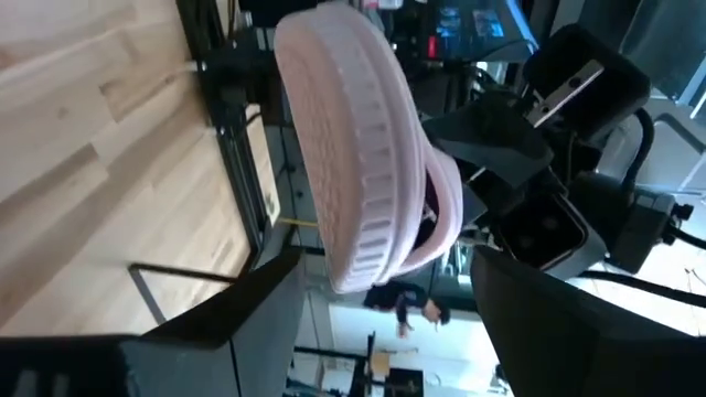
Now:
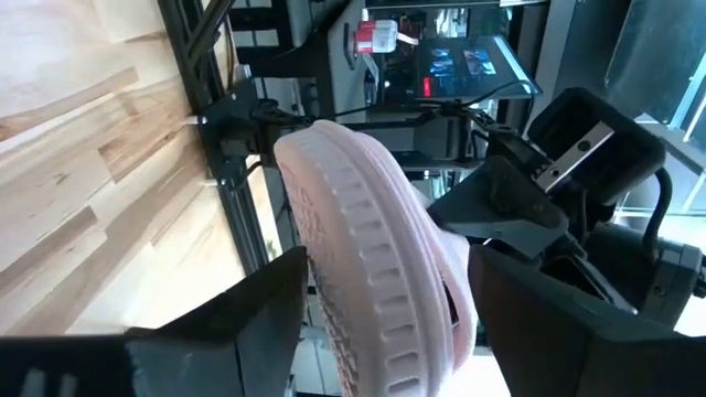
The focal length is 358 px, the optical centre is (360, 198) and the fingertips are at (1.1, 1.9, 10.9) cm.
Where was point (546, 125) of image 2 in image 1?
[542, 63]
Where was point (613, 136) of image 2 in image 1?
[603, 73]
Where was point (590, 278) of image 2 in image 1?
[571, 214]
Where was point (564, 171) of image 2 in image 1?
[553, 107]
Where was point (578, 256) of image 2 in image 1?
[560, 193]
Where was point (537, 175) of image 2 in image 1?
[528, 112]
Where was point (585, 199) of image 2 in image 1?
[572, 141]
